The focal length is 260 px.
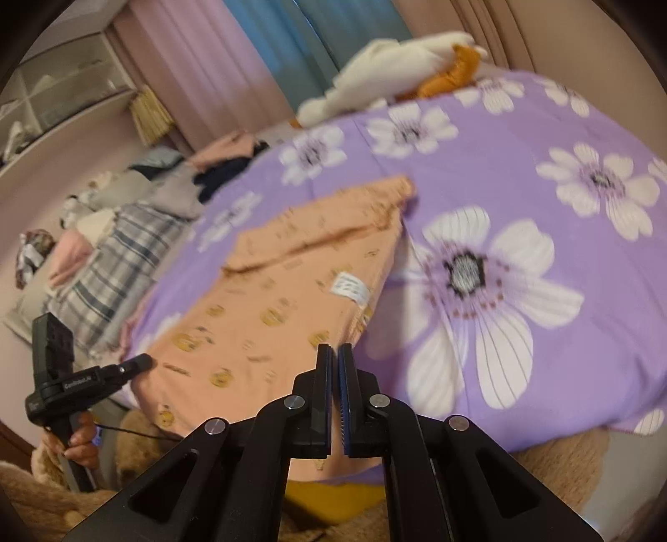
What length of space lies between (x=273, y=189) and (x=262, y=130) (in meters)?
0.988

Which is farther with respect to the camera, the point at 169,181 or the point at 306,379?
the point at 169,181

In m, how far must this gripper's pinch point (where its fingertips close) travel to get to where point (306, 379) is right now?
0.033

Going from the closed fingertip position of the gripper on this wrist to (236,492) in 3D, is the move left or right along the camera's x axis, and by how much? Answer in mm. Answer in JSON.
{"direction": "left", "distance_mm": 23}

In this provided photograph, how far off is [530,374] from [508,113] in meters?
0.631

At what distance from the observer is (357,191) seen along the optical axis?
0.443m

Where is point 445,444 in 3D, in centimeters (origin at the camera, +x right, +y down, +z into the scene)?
(3.4, 4.8, 6.2)

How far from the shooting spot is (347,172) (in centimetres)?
54.9

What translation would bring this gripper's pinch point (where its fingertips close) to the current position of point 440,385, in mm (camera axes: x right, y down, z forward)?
(81, 40, 46)

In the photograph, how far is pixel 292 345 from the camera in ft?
0.825

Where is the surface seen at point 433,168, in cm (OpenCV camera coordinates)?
(17.9, -21.0, 39.9)

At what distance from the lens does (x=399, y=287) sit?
260mm

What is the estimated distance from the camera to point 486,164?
341 millimetres

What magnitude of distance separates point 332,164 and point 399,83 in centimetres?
33.2

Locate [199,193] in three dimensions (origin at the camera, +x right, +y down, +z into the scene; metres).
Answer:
(-0.537, -0.374, 0.887)

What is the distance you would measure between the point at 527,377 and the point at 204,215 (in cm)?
102.4

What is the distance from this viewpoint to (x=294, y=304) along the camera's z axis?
12.14 inches

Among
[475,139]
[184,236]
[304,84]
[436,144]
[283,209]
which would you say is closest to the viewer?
[475,139]

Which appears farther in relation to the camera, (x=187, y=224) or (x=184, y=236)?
(x=187, y=224)

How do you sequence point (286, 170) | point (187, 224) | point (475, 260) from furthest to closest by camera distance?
1. point (187, 224)
2. point (286, 170)
3. point (475, 260)

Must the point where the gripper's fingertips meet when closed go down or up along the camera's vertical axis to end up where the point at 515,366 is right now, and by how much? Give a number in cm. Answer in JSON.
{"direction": "down", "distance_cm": 2.4}

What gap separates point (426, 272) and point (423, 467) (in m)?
0.226

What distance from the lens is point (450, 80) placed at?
476mm

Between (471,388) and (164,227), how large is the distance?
1.153 meters

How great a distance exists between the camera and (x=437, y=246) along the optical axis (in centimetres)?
26.6

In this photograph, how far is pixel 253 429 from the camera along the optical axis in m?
0.065

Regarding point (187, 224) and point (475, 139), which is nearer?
point (475, 139)
